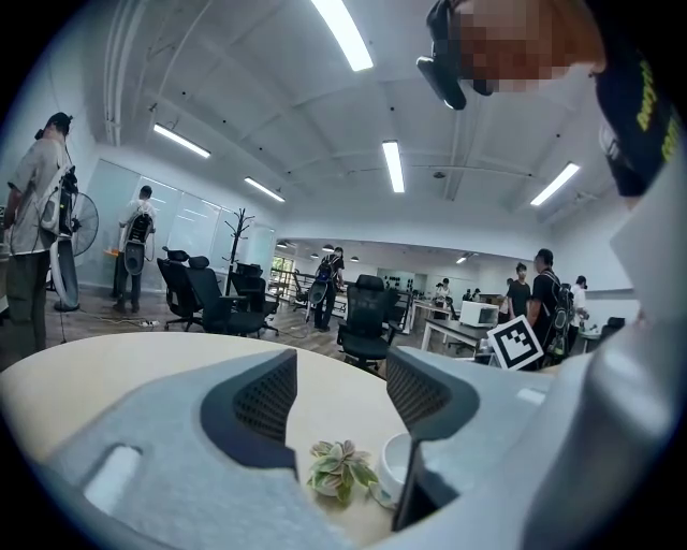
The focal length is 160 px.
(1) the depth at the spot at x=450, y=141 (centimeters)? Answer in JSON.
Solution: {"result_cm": 203.6}
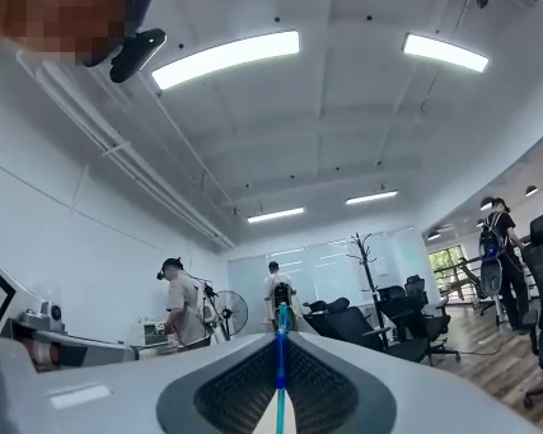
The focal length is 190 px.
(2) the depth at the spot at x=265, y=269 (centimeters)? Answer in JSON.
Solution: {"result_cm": 482.2}
